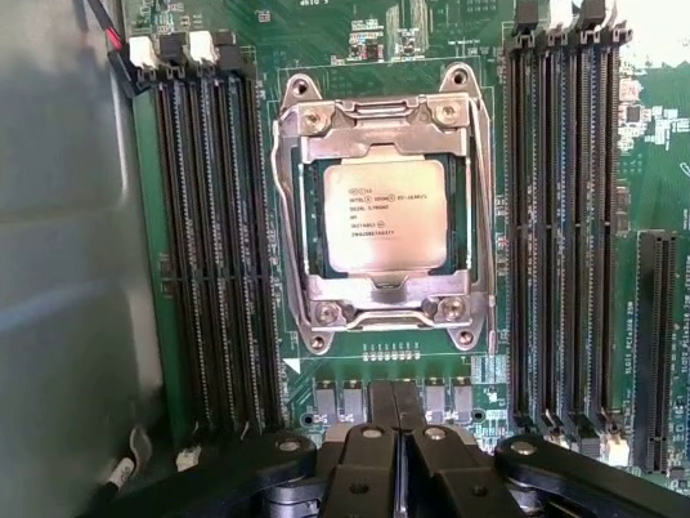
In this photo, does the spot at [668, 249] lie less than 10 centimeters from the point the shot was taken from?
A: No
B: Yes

A

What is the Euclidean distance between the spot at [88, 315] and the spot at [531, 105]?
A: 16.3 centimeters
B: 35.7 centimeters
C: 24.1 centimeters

A

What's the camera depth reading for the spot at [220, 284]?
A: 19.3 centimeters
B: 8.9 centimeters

A

